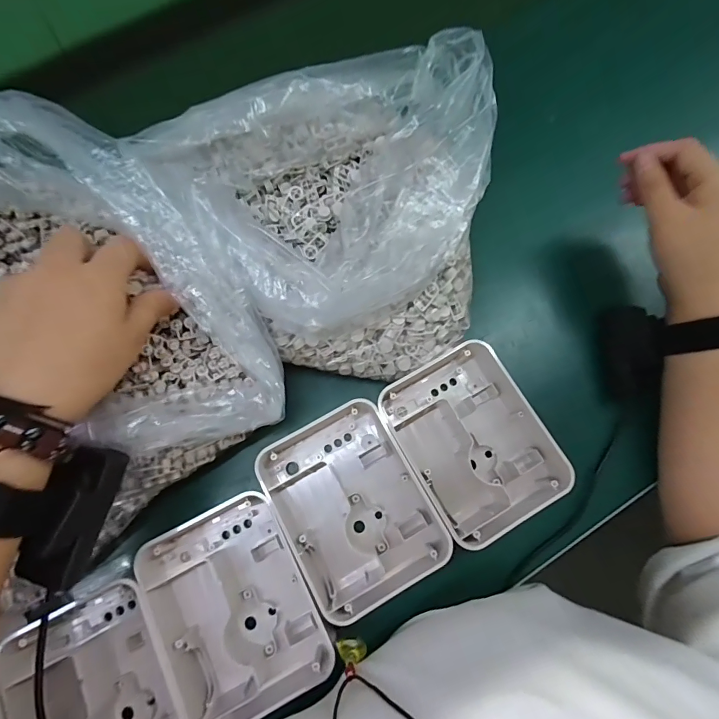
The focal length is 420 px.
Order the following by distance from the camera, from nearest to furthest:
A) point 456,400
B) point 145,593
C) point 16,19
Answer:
point 145,593 → point 456,400 → point 16,19

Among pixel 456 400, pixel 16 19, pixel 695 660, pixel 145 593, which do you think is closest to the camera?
pixel 695 660

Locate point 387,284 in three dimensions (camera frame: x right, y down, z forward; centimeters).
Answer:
(2.0, -5.2, 29.0)

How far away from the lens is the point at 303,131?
1.124 feet

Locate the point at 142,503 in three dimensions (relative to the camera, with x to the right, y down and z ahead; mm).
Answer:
(-155, 103, 299)

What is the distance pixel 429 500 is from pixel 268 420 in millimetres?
125

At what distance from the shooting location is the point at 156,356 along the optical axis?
281mm

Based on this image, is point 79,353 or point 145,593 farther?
point 145,593

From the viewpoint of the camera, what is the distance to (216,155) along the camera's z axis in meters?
0.327

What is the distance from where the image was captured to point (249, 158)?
1.105 feet

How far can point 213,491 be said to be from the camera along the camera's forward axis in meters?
0.355

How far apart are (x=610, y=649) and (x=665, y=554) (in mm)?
143

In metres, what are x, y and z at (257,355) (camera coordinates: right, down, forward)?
(-0.068, -0.002, 0.278)

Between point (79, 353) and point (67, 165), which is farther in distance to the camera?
point (67, 165)

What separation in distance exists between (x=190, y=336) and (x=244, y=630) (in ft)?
0.703

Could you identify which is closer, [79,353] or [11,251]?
[79,353]

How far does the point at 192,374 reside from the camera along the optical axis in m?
0.283

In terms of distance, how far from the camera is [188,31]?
0.546m

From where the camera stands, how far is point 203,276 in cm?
26.3

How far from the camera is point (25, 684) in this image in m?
0.274

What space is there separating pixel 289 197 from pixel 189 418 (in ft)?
0.660

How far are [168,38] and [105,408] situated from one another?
53.4 centimetres

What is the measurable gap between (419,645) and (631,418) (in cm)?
23.8
